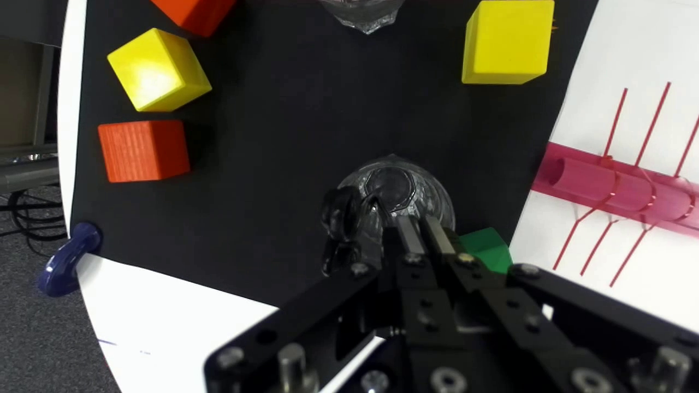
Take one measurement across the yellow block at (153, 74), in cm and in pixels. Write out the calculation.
True size ≈ 6.6 cm
Edge pixels: (125, 90), (193, 52)
Size in pixels = sqrt((193 - 125)^2 + (90 - 52)^2) = 78 px
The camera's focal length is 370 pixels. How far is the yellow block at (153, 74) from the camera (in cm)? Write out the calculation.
Depth = focal length * true size / size in pixels = 370 * 6.6 / 78 = 31.3 cm
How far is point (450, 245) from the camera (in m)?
0.140
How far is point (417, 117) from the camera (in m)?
0.331
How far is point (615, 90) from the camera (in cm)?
30.9
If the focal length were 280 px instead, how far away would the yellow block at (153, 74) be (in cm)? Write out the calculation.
Depth = focal length * true size / size in pixels = 280 * 6.6 / 78 = 23.7 cm
